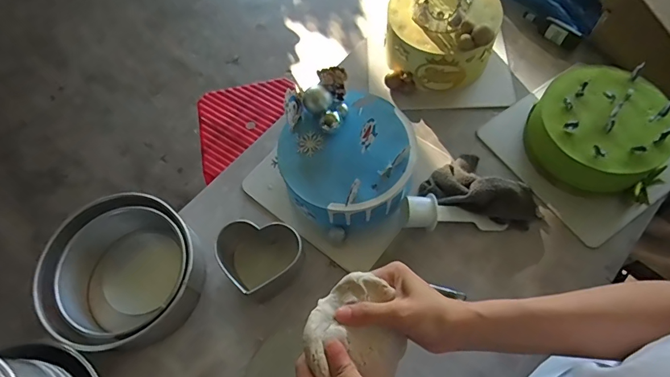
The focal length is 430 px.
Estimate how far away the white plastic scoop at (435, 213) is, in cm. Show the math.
Opposite edges: (407, 213), (507, 224)
Real size ≈ 15.9 cm
Size in pixels = √((507 - 407)² + (224 - 213)²) = 101 px
Depth = focal length · real size / size in pixels = 430 · 15.9 / 101 = 67.7 cm
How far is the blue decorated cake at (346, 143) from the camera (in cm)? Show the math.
Opposite edges: (339, 66), (339, 241)
Real size ≈ 28.1 cm
Size in pixels = 241 - 66 = 175 px
Depth = focal length · real size / size in pixels = 430 · 28.1 / 175 = 69.0 cm
